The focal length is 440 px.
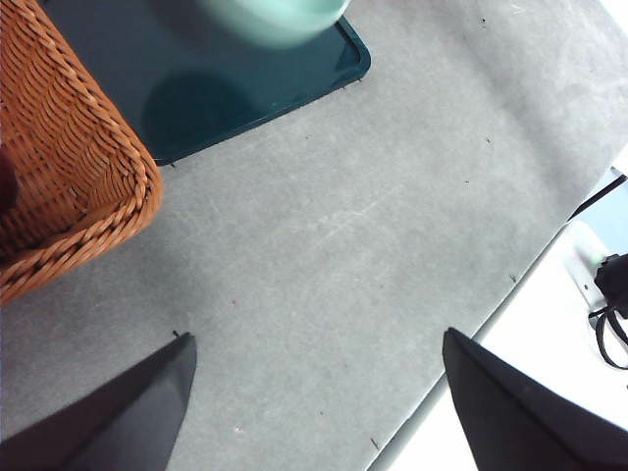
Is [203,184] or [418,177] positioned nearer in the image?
[203,184]

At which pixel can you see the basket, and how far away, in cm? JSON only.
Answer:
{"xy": [69, 158], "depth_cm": 27.4}

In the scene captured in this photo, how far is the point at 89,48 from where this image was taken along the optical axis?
12.86 inches

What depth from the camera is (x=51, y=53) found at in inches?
9.95

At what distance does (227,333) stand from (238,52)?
0.24m

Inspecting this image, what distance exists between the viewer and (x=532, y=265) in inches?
18.06

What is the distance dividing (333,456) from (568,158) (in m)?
0.46

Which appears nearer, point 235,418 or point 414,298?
point 235,418

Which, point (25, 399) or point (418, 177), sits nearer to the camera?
point (25, 399)

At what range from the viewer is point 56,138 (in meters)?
0.27

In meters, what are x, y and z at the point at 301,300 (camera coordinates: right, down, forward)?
(-0.015, 0.048, 0.332)

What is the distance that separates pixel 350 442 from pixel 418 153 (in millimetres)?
272

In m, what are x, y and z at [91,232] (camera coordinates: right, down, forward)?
(-0.116, -0.002, 0.226)

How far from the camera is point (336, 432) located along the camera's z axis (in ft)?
1.01

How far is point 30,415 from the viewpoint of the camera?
0.24 meters

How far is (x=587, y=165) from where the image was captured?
1.865 feet

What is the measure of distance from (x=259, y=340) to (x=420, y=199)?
0.21 metres

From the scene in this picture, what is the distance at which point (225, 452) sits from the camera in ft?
0.90
